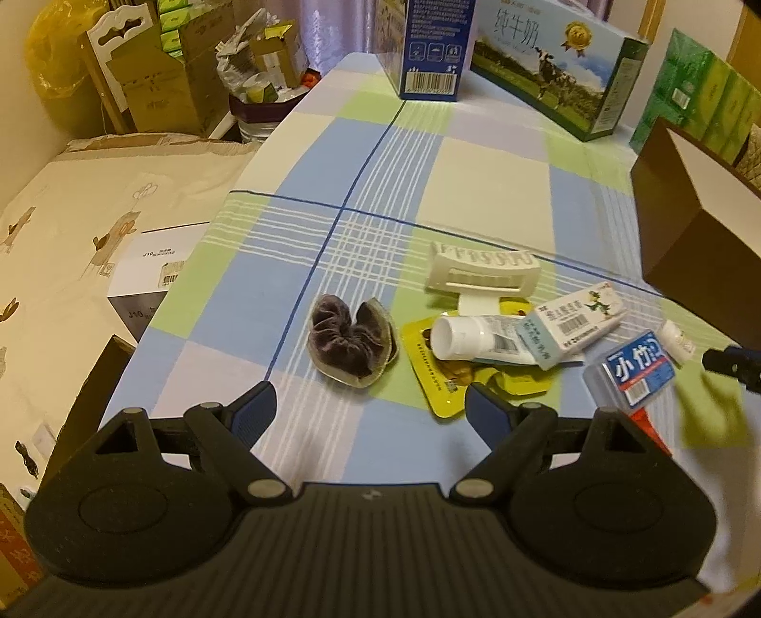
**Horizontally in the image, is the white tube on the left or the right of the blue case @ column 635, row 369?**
Left

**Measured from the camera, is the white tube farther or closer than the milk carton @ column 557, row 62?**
Closer

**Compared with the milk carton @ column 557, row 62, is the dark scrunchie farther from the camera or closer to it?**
Closer

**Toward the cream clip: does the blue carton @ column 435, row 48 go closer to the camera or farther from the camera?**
Closer

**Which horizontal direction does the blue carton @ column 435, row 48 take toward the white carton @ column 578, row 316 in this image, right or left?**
Right

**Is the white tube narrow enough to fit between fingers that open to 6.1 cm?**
Yes

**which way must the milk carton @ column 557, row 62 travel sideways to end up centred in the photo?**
Left

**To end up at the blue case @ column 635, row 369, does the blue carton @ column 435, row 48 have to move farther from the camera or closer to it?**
Closer

